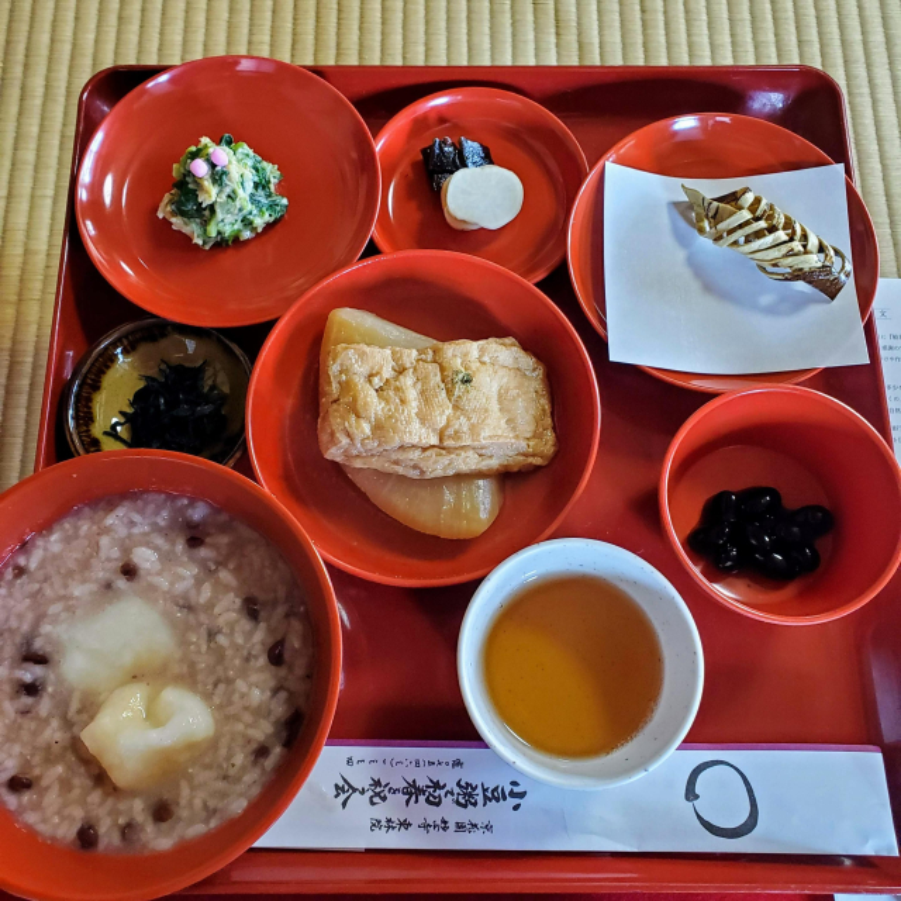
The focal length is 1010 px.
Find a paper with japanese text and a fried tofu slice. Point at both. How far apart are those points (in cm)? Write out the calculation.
Paper with japanese text: at (607, 815), depth ~ 35.1 cm
Fried tofu slice: at (437, 408), depth ~ 37.4 cm
Offset in the image plane ~ 15.5 cm
Depth offset = 37.4 - 35.1 = 2.3 cm
Straight-line distance = sqrt(offset in the image plane**2 + depth offset**2) = sqrt(15.5**2 + 2.3**2) = 15.7 cm
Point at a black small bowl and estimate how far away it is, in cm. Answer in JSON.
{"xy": [144, 359], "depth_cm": 39.6}
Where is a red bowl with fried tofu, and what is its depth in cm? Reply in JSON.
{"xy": [417, 501], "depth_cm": 38.0}
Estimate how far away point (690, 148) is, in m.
0.426
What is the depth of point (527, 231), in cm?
42.5
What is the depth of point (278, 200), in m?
0.417
